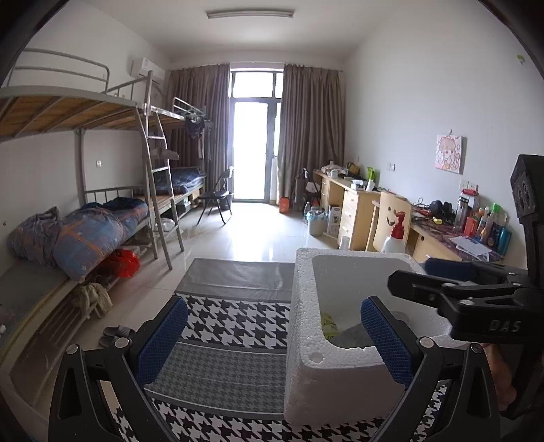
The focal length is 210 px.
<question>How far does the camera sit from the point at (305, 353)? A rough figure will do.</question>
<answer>It's roughly 0.13 metres from the lens.</answer>
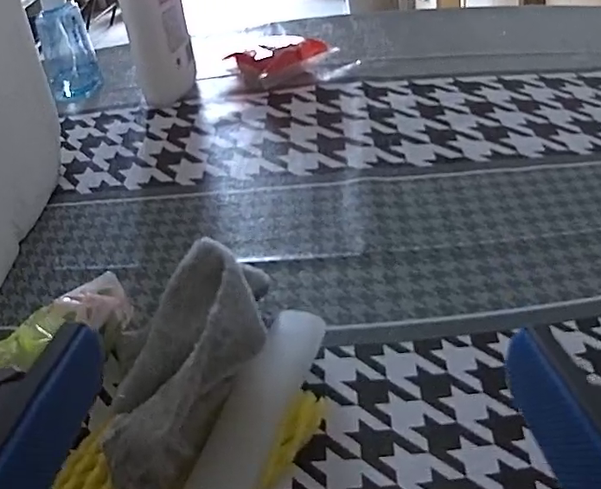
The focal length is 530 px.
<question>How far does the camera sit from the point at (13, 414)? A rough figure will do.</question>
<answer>It's roughly 0.08 metres from the lens.</answer>
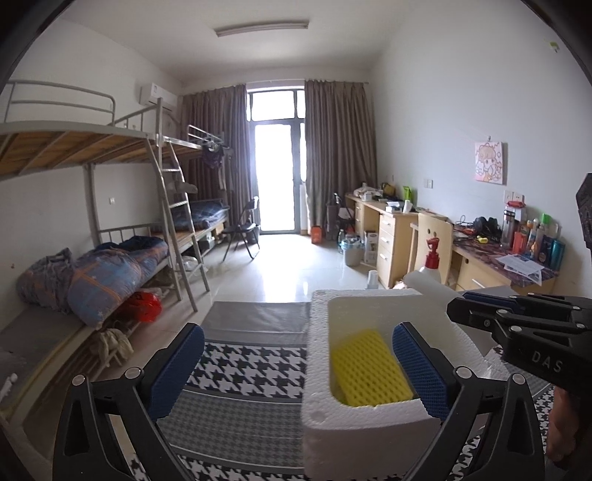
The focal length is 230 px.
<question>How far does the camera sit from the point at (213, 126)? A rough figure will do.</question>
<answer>It's roughly 3.36 metres from the lens.</answer>
